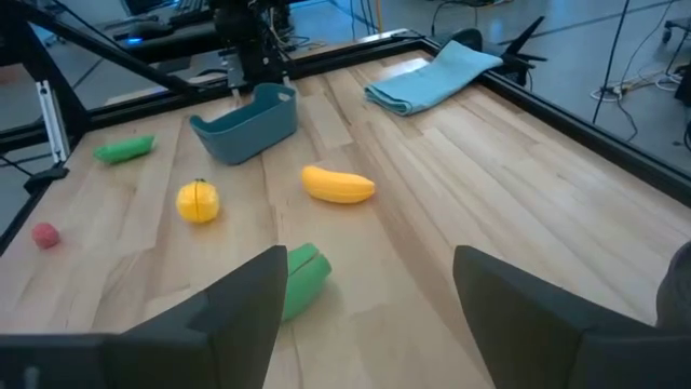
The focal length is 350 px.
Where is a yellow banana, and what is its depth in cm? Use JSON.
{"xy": [343, 188], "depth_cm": 39.3}
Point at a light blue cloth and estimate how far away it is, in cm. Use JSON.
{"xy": [411, 92], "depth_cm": 58.1}
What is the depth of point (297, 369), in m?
0.269
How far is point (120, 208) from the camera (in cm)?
47.3
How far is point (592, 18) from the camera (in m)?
3.297
